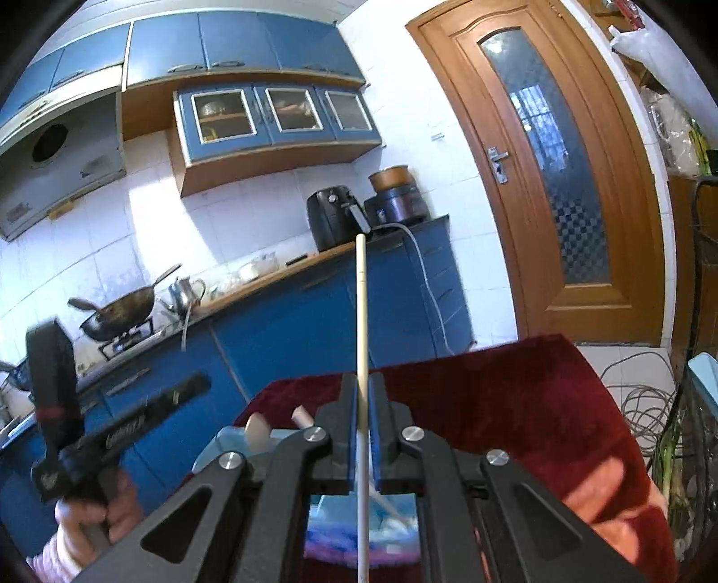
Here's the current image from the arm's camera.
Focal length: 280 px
Input: what depth is point (434,171) at
No need to be exact.
Output: 1296 millimeters
Input: I need to know which is nearer the camera, point (431,379) or point (191,161).
Output: Point (431,379)
Input: From where this photo was taken, how far away is point (300,237)? No need to be exact.
Output: 1400 millimeters
Input: When you look at this photo, can you tell me which of the two, point (469,376) or point (586,330), is positioned farther away from the camera that took it?
Output: Point (586,330)
